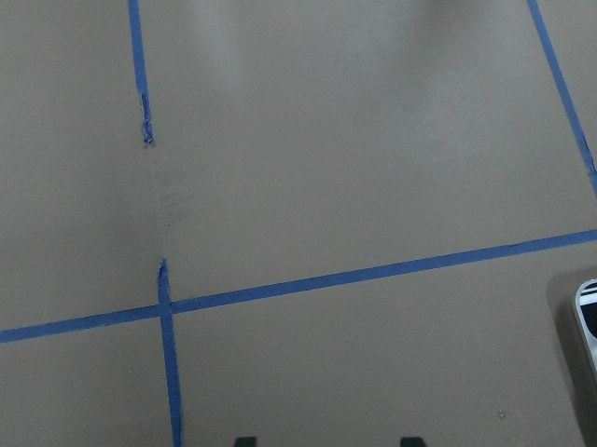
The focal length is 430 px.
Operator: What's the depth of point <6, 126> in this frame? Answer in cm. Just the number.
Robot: 39.2
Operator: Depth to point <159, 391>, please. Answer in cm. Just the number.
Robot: 34.7
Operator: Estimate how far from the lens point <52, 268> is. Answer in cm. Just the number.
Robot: 36.6
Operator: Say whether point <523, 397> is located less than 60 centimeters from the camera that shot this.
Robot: yep
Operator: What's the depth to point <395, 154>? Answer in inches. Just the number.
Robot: 15.8
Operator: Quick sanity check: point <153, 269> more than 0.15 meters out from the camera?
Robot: yep
